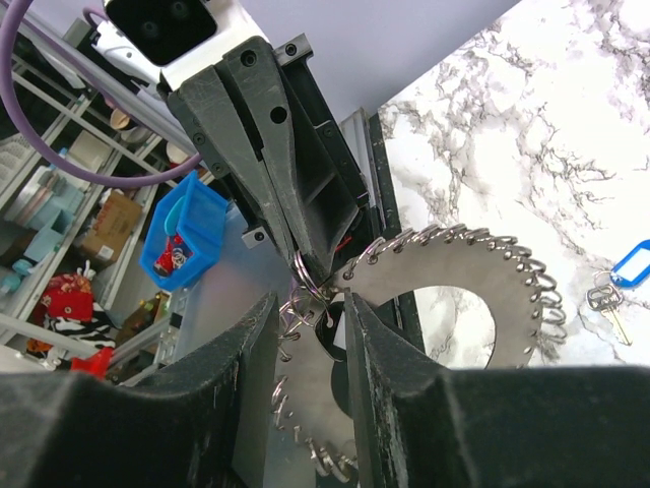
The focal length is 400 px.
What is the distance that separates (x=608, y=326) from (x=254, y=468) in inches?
12.87

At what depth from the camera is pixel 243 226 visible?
878mm

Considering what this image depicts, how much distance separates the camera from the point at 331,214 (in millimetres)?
209

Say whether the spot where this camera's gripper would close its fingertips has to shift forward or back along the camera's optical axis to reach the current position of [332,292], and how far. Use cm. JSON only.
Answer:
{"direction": "forward", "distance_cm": 2.0}

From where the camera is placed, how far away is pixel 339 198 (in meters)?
0.21

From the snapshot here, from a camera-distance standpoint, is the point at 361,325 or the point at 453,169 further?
the point at 453,169

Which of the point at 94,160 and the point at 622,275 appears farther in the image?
the point at 94,160

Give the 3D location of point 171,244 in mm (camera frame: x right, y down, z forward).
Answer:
(-338, -4, 858)

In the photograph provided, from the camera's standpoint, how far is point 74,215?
86.31 inches

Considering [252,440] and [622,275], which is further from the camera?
[622,275]

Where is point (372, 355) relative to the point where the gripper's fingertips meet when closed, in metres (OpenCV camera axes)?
(0.016, 0.004, -0.063)

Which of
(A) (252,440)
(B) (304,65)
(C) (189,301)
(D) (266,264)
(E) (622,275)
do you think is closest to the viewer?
(A) (252,440)

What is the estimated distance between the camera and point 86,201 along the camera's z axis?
2.25 m

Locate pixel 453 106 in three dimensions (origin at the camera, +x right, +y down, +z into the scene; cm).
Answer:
(18.8, -20.9, 59.4)

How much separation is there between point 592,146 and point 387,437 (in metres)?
0.45

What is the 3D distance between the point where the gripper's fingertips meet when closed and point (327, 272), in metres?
0.01

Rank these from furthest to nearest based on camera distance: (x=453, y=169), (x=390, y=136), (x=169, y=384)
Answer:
1. (x=390, y=136)
2. (x=453, y=169)
3. (x=169, y=384)

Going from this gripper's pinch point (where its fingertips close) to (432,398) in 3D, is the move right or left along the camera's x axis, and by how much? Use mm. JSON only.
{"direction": "right", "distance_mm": 17}

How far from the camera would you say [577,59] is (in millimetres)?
476

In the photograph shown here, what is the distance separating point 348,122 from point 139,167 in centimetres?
229.9

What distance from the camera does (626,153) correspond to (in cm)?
37.6

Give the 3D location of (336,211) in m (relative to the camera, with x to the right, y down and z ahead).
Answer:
(0.005, -0.018, 0.211)

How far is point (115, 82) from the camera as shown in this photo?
2.072ft

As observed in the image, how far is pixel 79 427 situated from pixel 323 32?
2.452 ft

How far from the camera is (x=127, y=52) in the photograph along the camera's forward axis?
372 millimetres

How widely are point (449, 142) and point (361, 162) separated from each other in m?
0.17

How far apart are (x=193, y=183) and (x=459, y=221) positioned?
65.9cm
